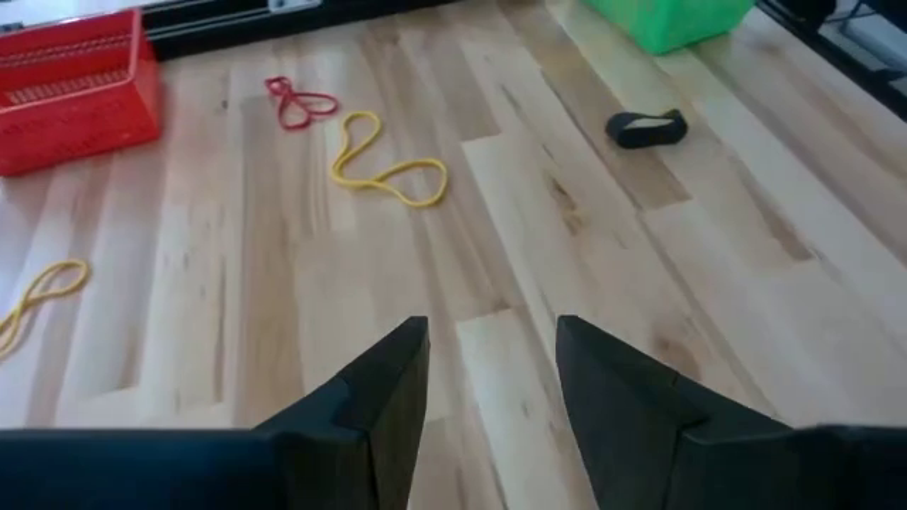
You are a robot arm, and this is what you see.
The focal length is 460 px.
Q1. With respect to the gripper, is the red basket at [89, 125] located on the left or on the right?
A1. left

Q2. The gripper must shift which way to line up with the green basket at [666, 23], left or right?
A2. right

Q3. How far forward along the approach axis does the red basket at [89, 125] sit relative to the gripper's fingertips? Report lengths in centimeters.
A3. 25.5

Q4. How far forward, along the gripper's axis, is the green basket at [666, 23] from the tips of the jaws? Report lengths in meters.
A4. 0.309

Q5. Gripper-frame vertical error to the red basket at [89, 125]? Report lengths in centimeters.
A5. up by 3.3

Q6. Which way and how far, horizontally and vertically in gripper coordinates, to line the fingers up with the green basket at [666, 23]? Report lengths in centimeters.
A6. right by 15.6 / up by 10.8

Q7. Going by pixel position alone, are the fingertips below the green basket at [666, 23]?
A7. yes

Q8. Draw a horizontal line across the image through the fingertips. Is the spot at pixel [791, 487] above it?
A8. no

